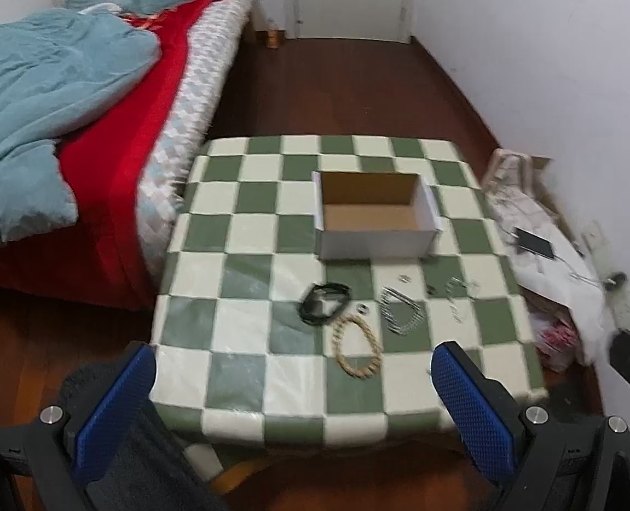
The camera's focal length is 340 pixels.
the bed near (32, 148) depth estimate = 0.465 metres
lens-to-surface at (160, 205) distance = 0.561 metres
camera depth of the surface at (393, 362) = 0.421 metres
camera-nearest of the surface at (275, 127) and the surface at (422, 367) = The surface at (422, 367)
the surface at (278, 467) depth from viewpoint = 0.687 metres
